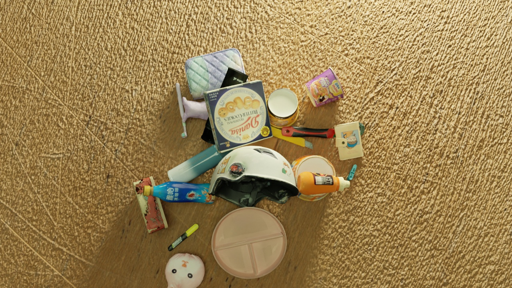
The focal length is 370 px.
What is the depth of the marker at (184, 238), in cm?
116.7
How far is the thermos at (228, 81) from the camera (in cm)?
117.0
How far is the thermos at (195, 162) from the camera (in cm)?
116.2
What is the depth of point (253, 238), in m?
1.113
